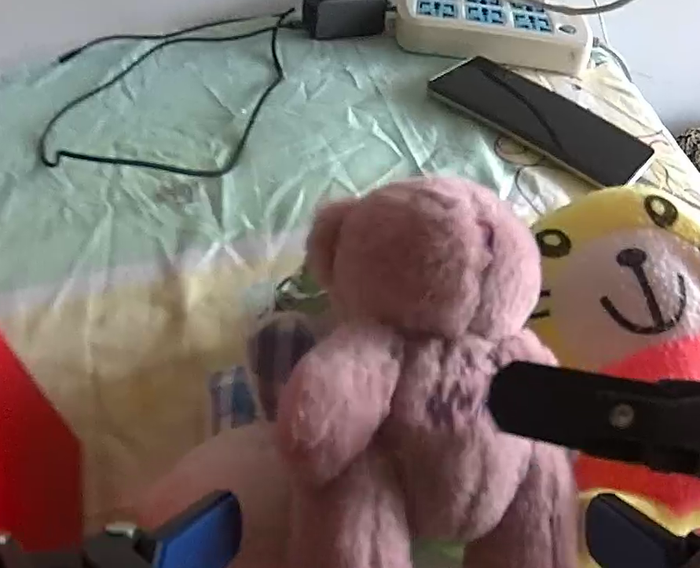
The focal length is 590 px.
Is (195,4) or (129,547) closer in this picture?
(129,547)

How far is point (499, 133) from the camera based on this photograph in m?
0.392

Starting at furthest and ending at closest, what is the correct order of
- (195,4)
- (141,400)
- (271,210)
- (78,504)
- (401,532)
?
(195,4)
(271,210)
(141,400)
(78,504)
(401,532)

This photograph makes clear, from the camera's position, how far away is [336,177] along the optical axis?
14.06 inches

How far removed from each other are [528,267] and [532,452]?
5.2 centimetres

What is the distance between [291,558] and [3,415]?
11.1 centimetres

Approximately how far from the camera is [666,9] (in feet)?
1.826

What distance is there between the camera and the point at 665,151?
398 millimetres

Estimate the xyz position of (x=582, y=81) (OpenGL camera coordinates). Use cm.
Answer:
(19.1, 17.8, -45.1)

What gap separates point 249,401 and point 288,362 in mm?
47

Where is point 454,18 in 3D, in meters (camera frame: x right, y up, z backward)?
(0.080, 0.223, -0.446)

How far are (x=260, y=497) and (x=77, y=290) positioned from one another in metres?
0.202

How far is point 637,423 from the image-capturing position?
4.19 inches

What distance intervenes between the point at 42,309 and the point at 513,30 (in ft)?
1.311

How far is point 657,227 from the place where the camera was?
0.220 meters

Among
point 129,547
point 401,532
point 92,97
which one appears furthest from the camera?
point 92,97

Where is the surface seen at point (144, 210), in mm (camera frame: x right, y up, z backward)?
(-125, 47, -341)

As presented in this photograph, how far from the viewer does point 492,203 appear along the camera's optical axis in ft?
0.525

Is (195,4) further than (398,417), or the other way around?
(195,4)

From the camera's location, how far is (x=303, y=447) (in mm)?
130

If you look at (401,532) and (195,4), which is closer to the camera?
(401,532)

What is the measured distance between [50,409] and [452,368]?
166 millimetres

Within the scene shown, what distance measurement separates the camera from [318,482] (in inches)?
5.21
